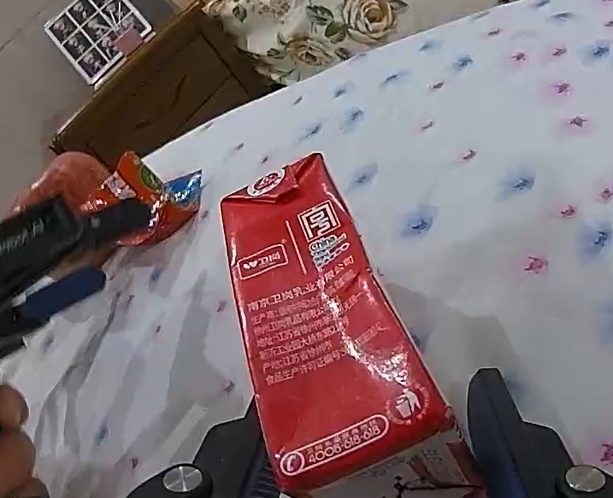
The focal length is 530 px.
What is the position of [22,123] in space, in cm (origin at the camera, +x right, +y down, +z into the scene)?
(-81.0, -34.4, 129.8)

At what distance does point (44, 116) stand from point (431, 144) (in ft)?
4.701

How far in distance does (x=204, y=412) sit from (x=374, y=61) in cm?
20.4

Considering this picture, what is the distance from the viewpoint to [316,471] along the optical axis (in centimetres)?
7.5

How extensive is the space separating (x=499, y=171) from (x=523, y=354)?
0.229ft

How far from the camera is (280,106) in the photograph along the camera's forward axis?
312mm

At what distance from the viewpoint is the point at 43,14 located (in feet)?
4.095

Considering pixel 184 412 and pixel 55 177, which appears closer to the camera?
pixel 184 412

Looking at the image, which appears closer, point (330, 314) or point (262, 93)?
point (330, 314)

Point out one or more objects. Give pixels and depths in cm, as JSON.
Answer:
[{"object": "red milk carton", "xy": [340, 333], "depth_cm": 8.9}]

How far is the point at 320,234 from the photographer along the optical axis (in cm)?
10.7

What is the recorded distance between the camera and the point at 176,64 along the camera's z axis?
1.191m

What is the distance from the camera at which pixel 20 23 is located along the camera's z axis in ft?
3.995

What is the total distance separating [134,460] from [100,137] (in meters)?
1.114

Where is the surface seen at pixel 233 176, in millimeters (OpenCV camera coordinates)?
(-41, -40, 288)

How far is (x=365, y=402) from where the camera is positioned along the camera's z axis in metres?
0.078

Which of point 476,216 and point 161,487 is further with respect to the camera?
point 476,216

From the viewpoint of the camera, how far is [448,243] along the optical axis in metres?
0.156
